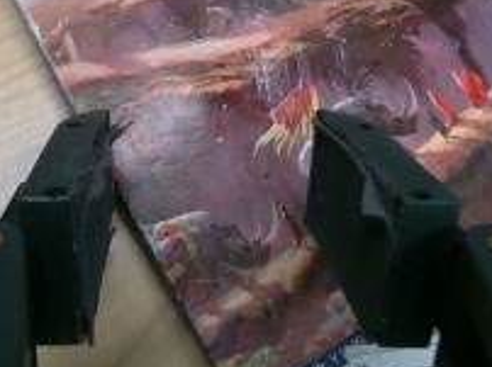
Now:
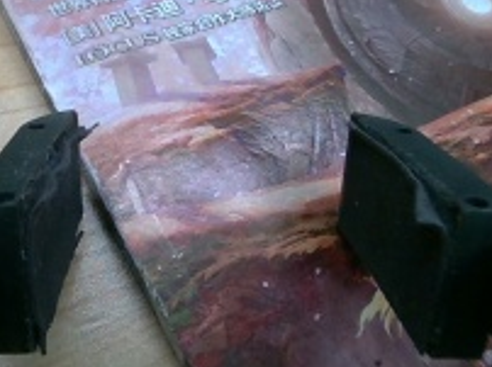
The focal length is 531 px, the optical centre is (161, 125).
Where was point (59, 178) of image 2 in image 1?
on the gripper
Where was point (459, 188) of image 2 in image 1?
on the gripper
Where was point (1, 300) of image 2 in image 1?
on the gripper
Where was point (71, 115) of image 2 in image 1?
on the gripper
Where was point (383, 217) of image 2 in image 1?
on the gripper
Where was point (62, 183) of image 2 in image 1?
on the gripper
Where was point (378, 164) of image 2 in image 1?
on the gripper
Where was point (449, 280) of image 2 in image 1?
on the gripper
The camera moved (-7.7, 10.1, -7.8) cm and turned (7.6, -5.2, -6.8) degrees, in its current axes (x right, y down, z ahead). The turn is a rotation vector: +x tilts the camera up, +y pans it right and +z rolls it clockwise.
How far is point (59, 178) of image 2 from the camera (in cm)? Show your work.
In image 1: it moves with the camera, so can't triangulate
Estimated depth ≈ 8.3 cm
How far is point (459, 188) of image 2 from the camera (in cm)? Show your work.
In image 1: it moves with the camera, so can't triangulate
Estimated depth ≈ 7.0 cm
